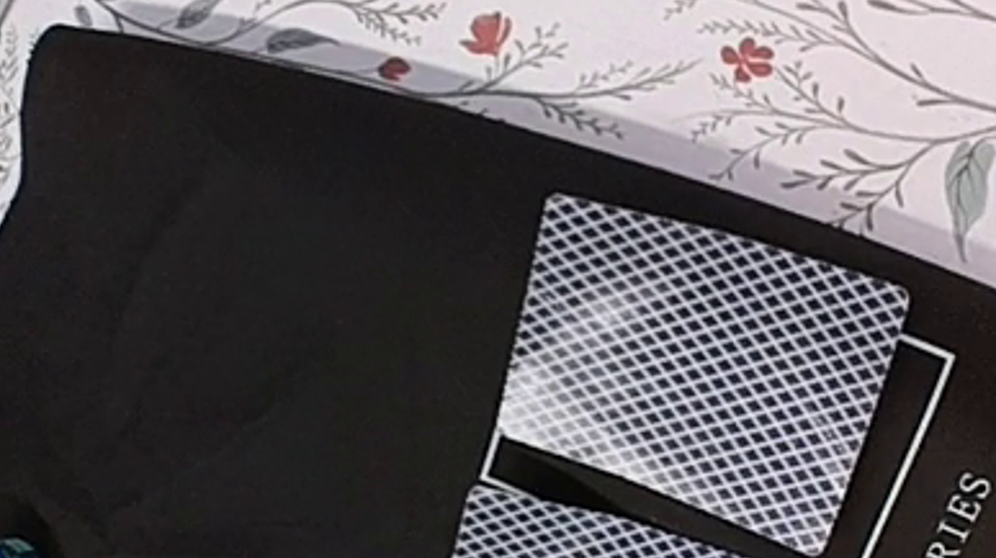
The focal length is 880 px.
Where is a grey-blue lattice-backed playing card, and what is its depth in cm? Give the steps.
Pixel: (696, 361)
Opposite edges: (522, 309), (869, 425)
Size in the image = √((869 - 522)² + (425 - 309)²) = 366 px
True size ≈ 8.4 cm
Depth = focal length · true size / size in the image = 880 · 8.4 / 366 = 20.2 cm
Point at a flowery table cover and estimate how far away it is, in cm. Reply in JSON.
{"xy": [986, 27], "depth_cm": 19.9}
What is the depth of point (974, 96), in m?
0.20
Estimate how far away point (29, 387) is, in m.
0.30
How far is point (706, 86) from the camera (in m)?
0.23
